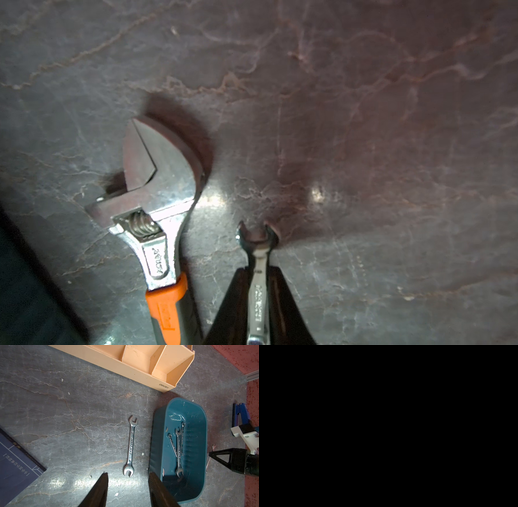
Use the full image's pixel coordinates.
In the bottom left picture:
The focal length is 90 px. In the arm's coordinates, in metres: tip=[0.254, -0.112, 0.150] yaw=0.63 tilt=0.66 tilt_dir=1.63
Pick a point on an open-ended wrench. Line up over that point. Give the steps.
Open-ended wrench: pixel (131, 446)
Where the gripper would land: (107, 451)
Gap right in the image: about 0.065 m
Gap up in the image: about 0.009 m
Image right, in the arm's axes = (cos(yaw), sin(yaw)) = (cos(0.63), sin(0.63)) = (0.808, 0.589)
Image up, in the arm's axes = (-sin(yaw), cos(yaw)) = (-0.589, 0.808)
Move = gap right * image right + gap up * image up = 0.065 * (0.808, 0.589) + 0.009 * (-0.589, 0.808) = (0.047, 0.046) m
Goal = tip + move = (0.254, -0.112) + (0.047, 0.046) = (0.301, -0.066) m
Distance to move = sqrt(0.047^2 + 0.046^2) = 0.066 m
Lined up to begin with (within 0.02 m)? 0.066 >= 0.02, so no
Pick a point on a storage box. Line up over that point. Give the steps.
Storage box: pixel (154, 436)
Where the gripper would land: (107, 451)
Gap right in the image: about 0.126 m
Gap up in the image: about 0.033 m
Image right, in the arm's axes = (cos(yaw), sin(yaw)) = (cos(0.63), sin(0.63)) = (0.808, 0.589)
Image up, in the arm's axes = (-sin(yaw), cos(yaw)) = (-0.589, 0.808)
Move = gap right * image right + gap up * image up = 0.126 * (0.808, 0.589) + 0.033 * (-0.589, 0.808) = (0.082, 0.101) m
Goal = tip + move = (0.254, -0.112) + (0.082, 0.101) = (0.336, -0.011) m
Distance to move = sqrt(0.082^2 + 0.101^2) = 0.130 m
Lined up to begin with (within 0.02 m)? 0.130 >= 0.02, so no
